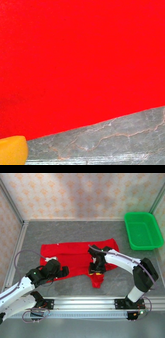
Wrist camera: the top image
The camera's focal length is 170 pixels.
1. I'd like the distance from the camera to the hem at x=100, y=120. Answer in a sentence.
In camera coordinates, the hem at x=100, y=120 has a depth of 20.7 cm.
2. side-to-side offset of the hem at x=100, y=120 from fingertips
Answer in a sentence.
The off-center distance of the hem at x=100, y=120 from the gripper centerline is 1.0 cm left.
